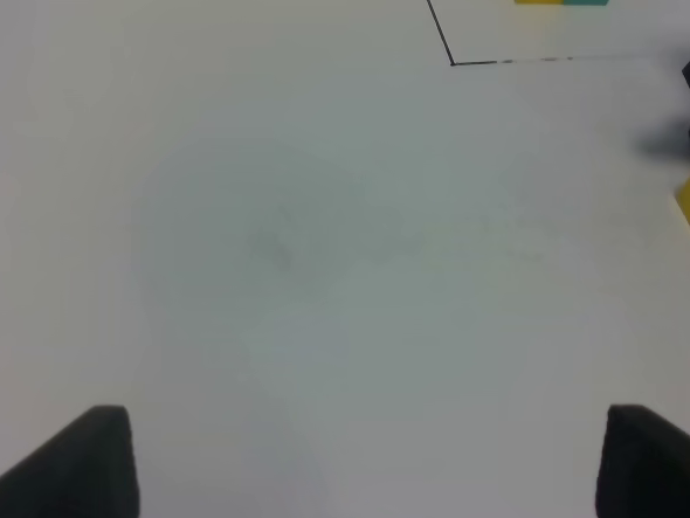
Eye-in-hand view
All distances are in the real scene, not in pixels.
Checking: how far is the point at (452, 297) from the point at (515, 222)?
Answer:
around 7.1 cm
How far would I have to move to get from the point at (242, 313) to the point at (572, 414) in a straight line?
Answer:
around 18.1 cm
What's the distance to the point at (452, 297) from the camera position?
Answer:
around 40.2 cm
Check: the point at (616, 386) nearer than 20 cm to camera?
Answer:
nope
The point at (1, 419) vs the point at (399, 62): is the first one farther from the camera?
Answer:
nope
What depth does the camera see the point at (515, 222) at?
Answer:
around 43.6 cm
